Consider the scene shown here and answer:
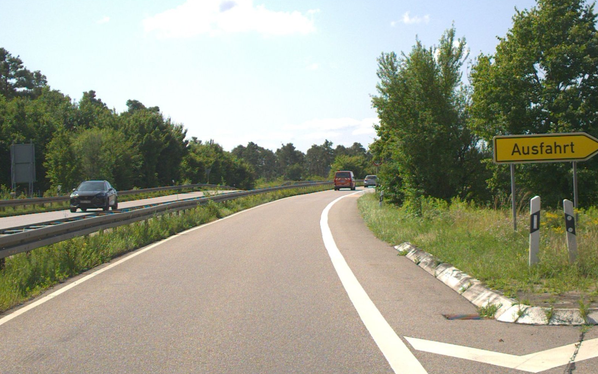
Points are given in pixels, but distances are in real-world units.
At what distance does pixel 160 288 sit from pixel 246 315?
12.6 ft

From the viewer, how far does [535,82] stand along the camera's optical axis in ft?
111

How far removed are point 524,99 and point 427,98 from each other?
11.0 meters

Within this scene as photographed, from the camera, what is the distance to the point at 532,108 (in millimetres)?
33810

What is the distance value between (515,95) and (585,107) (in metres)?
1.83

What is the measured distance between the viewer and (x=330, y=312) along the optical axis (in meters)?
15.3

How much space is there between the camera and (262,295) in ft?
56.5

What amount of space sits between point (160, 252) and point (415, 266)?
700cm

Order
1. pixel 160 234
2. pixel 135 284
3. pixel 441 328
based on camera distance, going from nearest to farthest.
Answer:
1. pixel 441 328
2. pixel 135 284
3. pixel 160 234

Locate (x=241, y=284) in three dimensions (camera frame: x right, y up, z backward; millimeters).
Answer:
(-846, -1418, -19115)

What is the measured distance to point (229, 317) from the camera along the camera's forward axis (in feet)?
48.1

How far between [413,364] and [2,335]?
4.60 meters

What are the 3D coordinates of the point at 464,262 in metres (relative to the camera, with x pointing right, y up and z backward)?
(2.55, -1.16, -20.04)

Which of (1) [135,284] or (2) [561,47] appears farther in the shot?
(2) [561,47]

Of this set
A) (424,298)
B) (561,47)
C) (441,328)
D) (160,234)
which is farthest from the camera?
(561,47)

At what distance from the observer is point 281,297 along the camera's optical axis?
17.0 metres

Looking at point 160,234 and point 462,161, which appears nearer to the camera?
point 160,234

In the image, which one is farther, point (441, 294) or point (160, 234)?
point (160, 234)

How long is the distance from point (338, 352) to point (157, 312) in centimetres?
399

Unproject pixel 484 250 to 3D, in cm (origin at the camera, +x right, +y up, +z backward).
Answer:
(306, -104, -2152)

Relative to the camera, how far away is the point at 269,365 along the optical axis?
10.9 m

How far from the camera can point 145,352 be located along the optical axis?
11784 millimetres

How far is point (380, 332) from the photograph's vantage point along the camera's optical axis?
43.0ft
